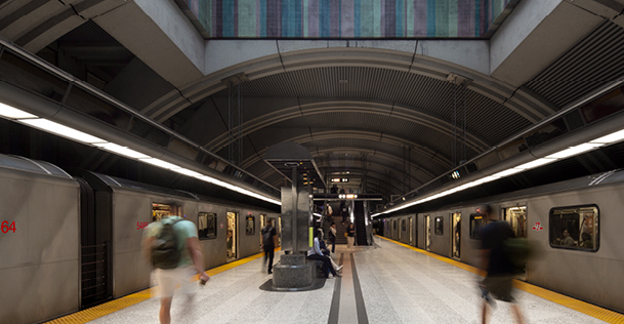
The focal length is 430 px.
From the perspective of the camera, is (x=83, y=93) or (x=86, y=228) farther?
(x=86, y=228)

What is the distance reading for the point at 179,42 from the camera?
8.20 meters

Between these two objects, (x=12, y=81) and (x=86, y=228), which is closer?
(x=12, y=81)

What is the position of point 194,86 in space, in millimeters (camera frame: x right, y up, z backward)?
(-2707, 1746, -10080)

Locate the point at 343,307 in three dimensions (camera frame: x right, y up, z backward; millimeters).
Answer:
(502, -2247, -6651)

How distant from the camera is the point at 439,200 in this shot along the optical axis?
2143 centimetres

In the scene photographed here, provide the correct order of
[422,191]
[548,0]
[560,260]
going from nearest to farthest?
[548,0] → [560,260] → [422,191]

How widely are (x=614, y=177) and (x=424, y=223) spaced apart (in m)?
15.0

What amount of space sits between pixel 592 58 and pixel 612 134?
3.53m

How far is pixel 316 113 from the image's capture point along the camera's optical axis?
48.6ft

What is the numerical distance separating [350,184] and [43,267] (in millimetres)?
40753

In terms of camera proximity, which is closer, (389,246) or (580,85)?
(580,85)

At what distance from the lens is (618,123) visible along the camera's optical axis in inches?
154

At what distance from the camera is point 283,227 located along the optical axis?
9.54 metres

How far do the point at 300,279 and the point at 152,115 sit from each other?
5286mm

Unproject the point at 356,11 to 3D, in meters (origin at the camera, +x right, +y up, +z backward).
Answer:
(0.97, 3.27, -9.19)

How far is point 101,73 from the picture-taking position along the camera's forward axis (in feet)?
34.0

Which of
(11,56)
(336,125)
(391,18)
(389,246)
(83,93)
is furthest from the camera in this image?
(389,246)

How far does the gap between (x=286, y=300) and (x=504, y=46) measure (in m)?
6.32

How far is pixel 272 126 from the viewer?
17196 mm

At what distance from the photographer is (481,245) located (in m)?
4.43

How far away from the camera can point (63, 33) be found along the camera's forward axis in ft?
21.6

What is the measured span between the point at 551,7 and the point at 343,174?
100ft
